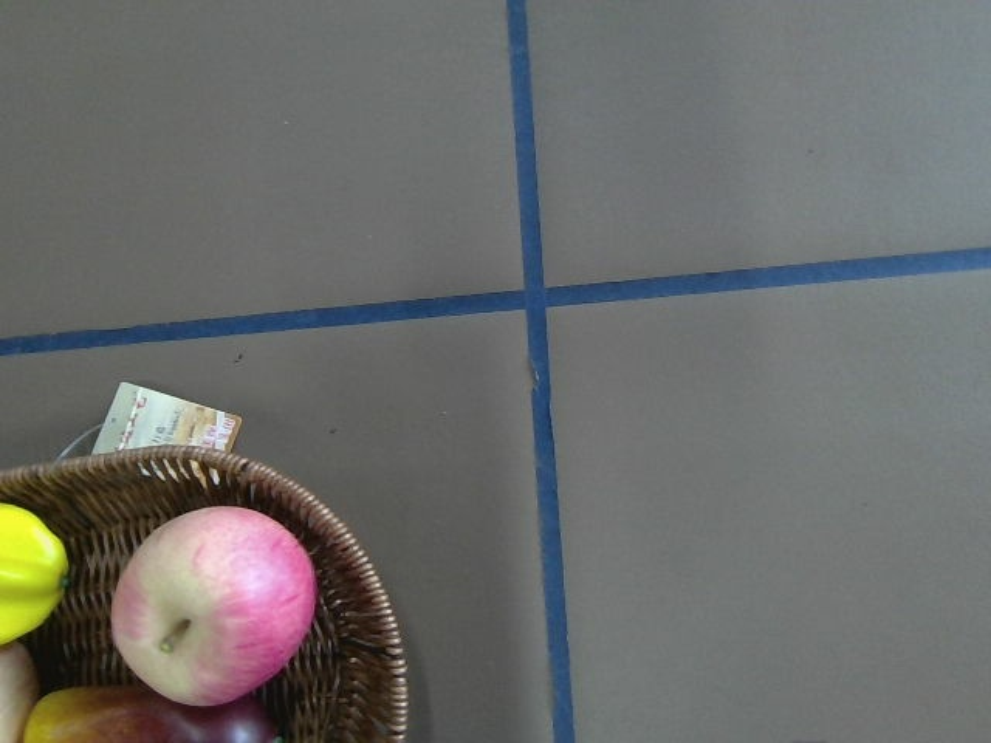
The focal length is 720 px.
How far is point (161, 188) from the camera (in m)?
0.392
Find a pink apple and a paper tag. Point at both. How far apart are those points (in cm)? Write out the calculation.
Pink apple: at (214, 596), depth ≈ 28.6 cm
Paper tag: at (146, 417), depth ≈ 37.6 cm
Offset across the image ≈ 9.7 cm
Depth offset = 37.6 - 28.6 = 9.0 cm
Total distance = sqrt(offset across the image^2 + depth offset^2) = sqrt(9.7^2 + 9.0^2) = 13.2 cm
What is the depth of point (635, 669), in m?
0.350
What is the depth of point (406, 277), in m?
0.373
